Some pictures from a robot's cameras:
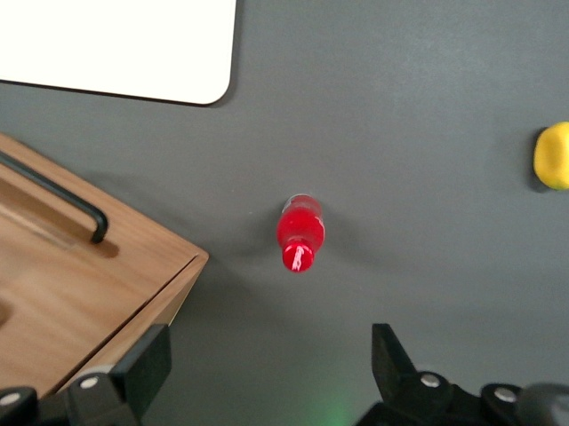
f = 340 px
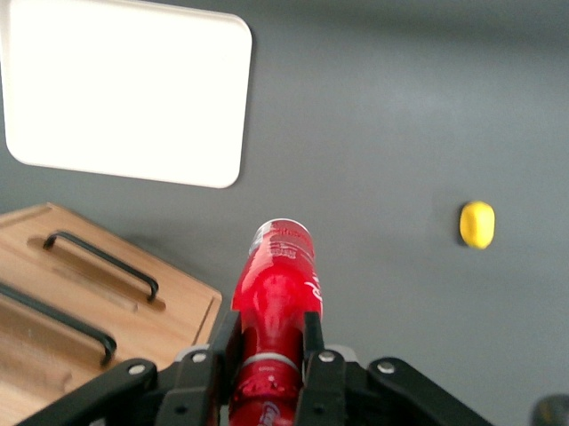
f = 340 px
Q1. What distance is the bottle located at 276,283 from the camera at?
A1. 17.7 cm

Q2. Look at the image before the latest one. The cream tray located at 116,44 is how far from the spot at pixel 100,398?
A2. 46.0 cm

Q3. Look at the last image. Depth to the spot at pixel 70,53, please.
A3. 53.3 cm

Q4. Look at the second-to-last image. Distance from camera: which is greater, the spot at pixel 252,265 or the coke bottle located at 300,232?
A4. the spot at pixel 252,265

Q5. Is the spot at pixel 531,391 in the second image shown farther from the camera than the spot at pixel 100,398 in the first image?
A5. yes

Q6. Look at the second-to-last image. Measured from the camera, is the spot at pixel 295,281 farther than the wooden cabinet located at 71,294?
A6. yes

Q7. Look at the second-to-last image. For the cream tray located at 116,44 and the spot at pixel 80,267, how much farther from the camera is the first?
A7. 12.5 cm

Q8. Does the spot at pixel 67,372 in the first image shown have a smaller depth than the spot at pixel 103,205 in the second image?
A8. yes

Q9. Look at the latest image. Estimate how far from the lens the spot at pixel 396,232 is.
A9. 62.2 cm

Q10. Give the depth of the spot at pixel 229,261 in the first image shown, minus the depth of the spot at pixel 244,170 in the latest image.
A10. -9.6 cm

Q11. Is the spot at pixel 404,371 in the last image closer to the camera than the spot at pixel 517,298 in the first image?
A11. yes

